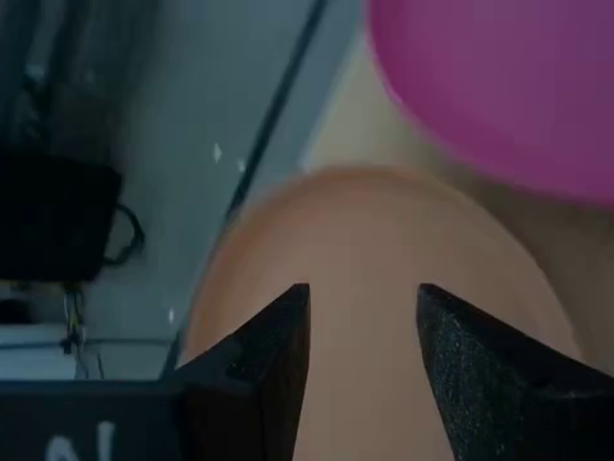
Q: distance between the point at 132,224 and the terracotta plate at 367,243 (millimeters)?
1924 millimeters
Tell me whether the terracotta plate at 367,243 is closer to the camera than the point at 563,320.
nope
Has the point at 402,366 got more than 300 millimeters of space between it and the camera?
nope
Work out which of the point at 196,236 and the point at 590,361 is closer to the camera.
the point at 590,361
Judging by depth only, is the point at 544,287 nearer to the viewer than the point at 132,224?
yep
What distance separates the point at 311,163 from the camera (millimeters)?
218 millimeters
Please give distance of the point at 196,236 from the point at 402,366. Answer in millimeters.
1602 millimeters
